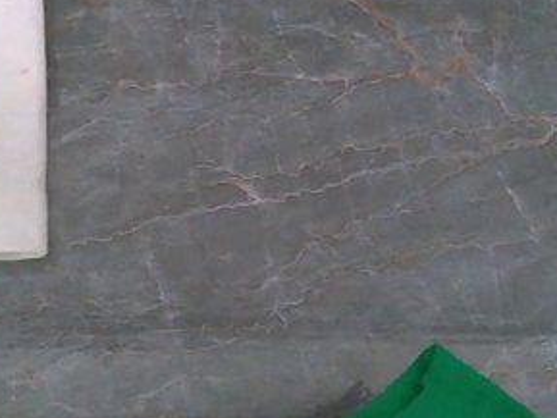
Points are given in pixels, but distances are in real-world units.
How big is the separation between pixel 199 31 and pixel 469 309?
0.485 ft

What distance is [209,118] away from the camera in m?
0.289

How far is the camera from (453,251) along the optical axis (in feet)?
0.940

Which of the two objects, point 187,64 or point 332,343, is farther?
point 187,64

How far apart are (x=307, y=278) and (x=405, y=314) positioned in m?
0.037

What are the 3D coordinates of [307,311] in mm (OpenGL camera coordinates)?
(10, -36, -271)

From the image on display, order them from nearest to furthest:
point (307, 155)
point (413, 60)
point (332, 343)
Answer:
point (332, 343), point (307, 155), point (413, 60)

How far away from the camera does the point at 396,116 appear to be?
0.989ft

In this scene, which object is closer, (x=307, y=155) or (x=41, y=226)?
(x=41, y=226)

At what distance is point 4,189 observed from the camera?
25.4 centimetres

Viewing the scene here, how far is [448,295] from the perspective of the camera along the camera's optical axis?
0.920 ft

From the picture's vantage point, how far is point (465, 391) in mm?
255

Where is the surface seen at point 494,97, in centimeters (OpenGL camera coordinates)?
(8.5, 4.5, -31.1)

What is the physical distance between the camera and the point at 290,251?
0.277 metres

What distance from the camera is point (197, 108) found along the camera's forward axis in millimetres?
290

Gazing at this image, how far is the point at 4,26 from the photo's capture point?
0.267 metres

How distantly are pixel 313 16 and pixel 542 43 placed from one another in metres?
0.096

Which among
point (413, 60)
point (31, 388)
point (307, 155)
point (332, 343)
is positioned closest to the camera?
point (31, 388)

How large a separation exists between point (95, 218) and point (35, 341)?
0.048 metres

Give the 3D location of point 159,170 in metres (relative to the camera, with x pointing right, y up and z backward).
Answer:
(-0.045, 0.014, -0.279)

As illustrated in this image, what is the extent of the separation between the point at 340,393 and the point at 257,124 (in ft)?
0.342

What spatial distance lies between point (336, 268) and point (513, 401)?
7.3cm

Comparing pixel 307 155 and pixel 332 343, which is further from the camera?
pixel 307 155
